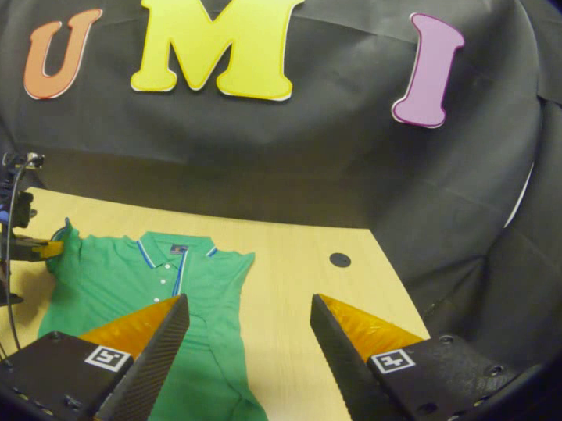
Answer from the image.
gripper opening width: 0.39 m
Which one is farther, camera-wise: the shirt at 141,294 or the point at 222,256?
=> The more distant is the point at 222,256.
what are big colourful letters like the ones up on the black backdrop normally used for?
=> spelling out words or decorating
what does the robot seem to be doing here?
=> it looks like it's folding or straightening out a green polo shirt.
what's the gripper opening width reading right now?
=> the gripper opening width reads 0.39 m.
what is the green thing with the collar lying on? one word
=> table
I need to know which of the point at 200,103 and the point at 316,368 is farther from the camera.
=> The point at 200,103 is the farther one.
The shirt at 141,294 and the point at 244,303: distance in inches?
=> Close to 7.3 inches.
